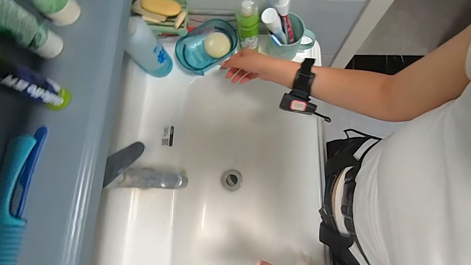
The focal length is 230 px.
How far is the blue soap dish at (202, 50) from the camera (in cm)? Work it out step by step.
Opposite edges: (179, 65), (233, 27)
True size: about 16.6 cm
Size in pixels = sqrt((233 - 179)^2 + (65 - 27)^2) = 66 px
Depth = focal length * true size / size in pixels = 230 * 16.6 / 66 = 57.8 cm
